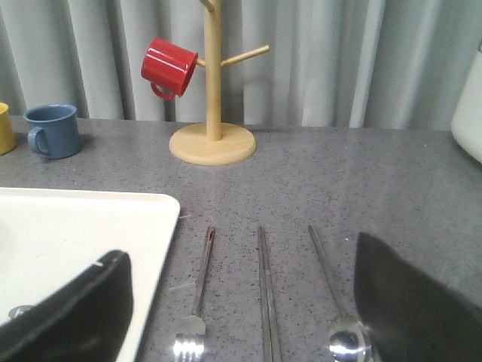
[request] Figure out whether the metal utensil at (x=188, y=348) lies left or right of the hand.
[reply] left
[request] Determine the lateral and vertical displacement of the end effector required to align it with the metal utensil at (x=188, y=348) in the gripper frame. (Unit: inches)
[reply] left by 1.8, down by 6.9
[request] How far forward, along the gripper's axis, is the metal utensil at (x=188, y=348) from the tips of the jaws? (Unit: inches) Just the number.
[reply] 5.5
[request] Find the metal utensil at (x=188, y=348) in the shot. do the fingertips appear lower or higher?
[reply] higher
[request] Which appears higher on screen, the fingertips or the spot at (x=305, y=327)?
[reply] the fingertips
